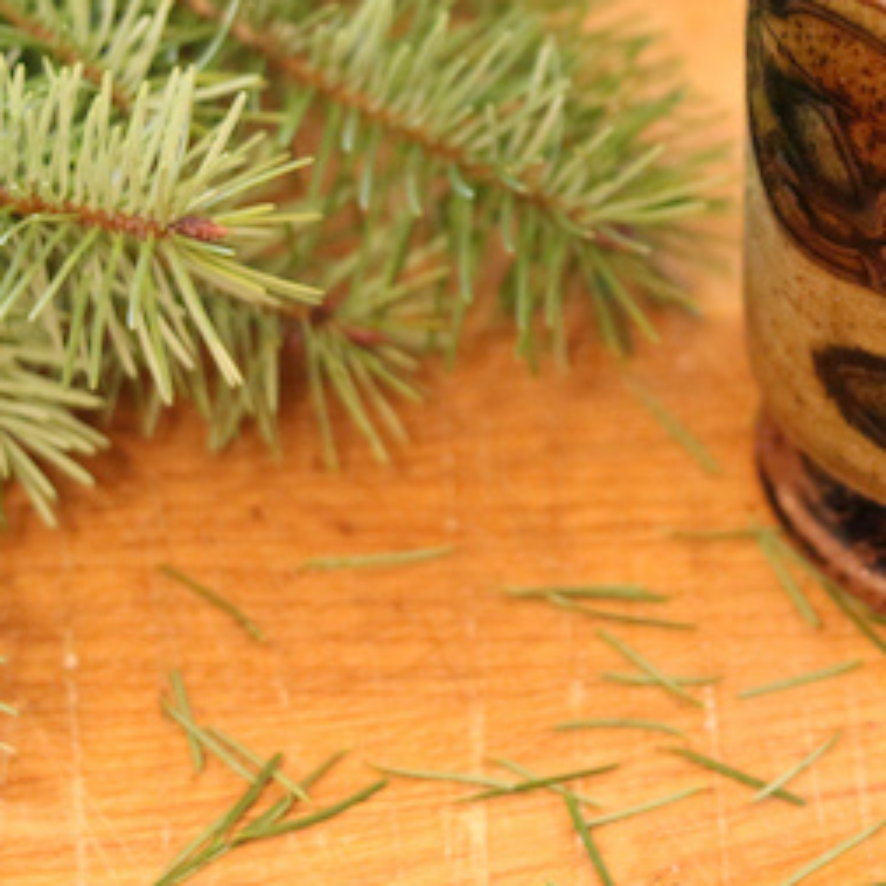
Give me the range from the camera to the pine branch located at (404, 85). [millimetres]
480 mm, roughly.
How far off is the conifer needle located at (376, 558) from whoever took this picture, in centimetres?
Around 48.1 cm.
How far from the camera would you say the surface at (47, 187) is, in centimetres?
About 43.2 cm.
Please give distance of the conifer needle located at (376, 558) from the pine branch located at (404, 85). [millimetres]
I get 67 mm.
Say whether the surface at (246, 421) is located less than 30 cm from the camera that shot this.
No
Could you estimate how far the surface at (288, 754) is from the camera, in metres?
0.458 m or so.
